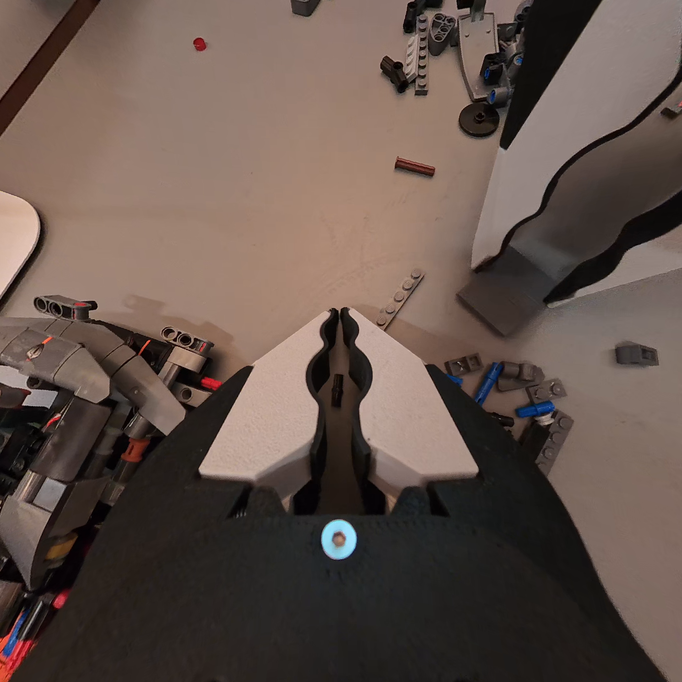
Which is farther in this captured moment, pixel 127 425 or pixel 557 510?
pixel 127 425

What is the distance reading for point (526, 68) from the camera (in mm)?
80

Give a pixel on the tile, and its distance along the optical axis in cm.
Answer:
(498, 299), 14.9 cm

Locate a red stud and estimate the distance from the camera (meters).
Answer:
(199, 43), 0.199 meters

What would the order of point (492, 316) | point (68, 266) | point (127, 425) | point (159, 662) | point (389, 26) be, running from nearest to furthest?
point (159, 662) < point (127, 425) < point (492, 316) < point (68, 266) < point (389, 26)

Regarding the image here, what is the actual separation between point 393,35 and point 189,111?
0.485 ft

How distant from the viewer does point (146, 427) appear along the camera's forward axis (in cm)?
10.7

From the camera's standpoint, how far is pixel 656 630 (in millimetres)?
117

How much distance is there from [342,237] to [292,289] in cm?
4.2

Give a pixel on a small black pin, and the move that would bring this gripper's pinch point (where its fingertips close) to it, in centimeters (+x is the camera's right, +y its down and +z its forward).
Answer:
[336, 390], offset (-0.2, 4.0, -1.2)

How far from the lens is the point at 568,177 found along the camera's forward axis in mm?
166

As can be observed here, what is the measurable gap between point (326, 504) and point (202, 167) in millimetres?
207

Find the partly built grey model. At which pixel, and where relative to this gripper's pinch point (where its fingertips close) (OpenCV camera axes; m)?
(85, 387), offset (-0.086, 0.031, -0.055)

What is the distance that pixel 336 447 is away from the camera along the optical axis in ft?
0.457

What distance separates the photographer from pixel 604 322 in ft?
0.479

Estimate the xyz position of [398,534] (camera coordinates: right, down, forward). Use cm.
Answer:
(1.0, 3.4, 5.0)

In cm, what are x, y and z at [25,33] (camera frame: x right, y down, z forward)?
(-23.7, -23.1, 21.5)

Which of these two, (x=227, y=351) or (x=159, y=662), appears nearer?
(x=159, y=662)

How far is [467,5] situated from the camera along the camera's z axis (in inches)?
7.00

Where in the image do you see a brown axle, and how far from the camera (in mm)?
(414, 167), 168 mm

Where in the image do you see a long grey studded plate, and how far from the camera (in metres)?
(400, 299), 0.151 metres

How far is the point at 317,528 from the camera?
2.00 inches

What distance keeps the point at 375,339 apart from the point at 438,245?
0.085 meters
